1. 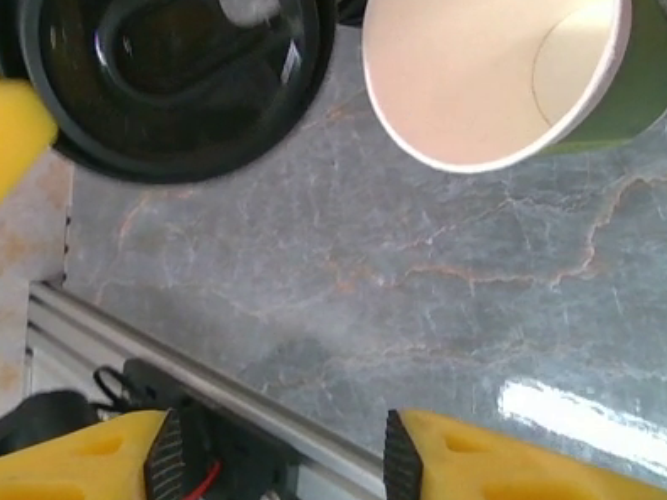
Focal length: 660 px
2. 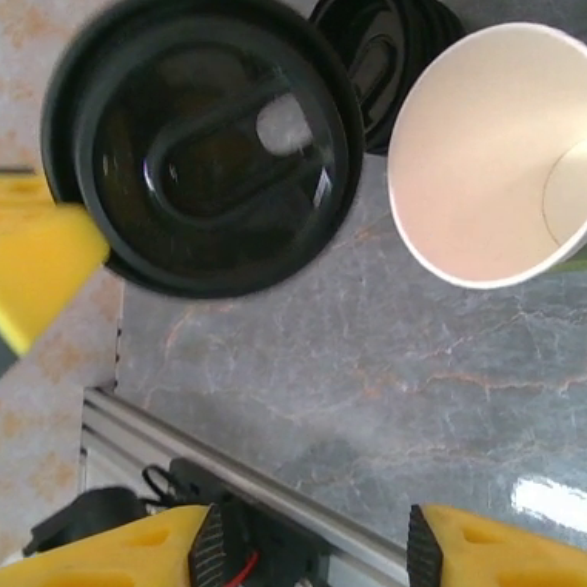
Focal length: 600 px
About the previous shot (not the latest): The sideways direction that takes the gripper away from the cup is left.
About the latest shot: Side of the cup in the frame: right.
